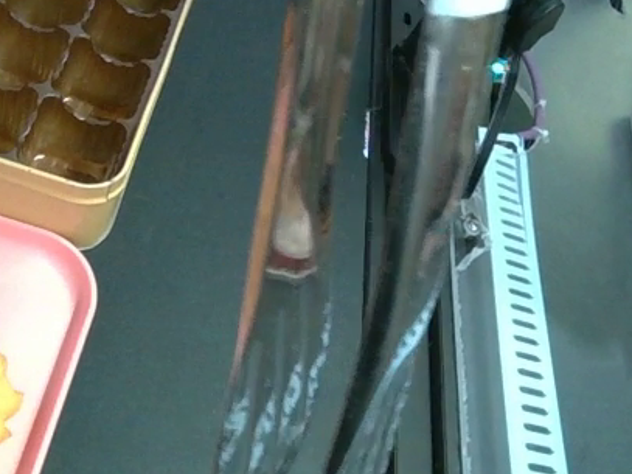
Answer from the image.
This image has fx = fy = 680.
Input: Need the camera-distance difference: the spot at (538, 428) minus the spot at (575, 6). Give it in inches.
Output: -11.7 inches.
